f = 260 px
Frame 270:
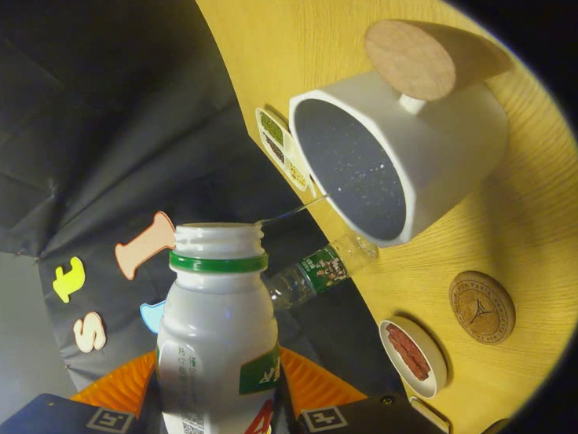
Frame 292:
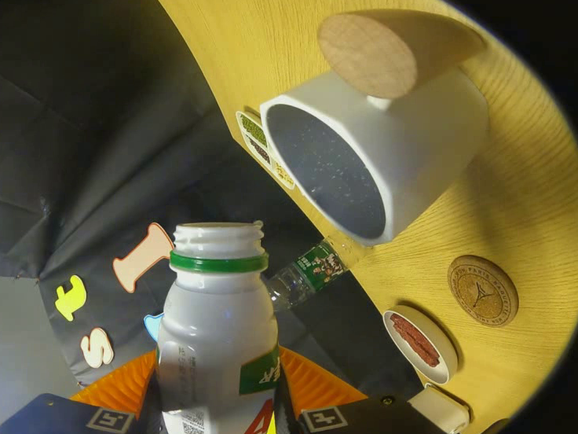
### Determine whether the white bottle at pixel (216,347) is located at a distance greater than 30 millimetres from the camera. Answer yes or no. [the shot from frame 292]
yes

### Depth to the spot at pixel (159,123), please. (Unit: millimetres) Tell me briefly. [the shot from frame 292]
Relative to the camera, the spot at pixel (159,123) sits at a depth of 697 millimetres.

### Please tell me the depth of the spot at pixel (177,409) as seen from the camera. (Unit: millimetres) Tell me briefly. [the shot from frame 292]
The z-distance from the camera to the spot at pixel (177,409) is 76 millimetres.

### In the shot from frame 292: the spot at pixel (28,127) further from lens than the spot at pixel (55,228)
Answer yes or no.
no

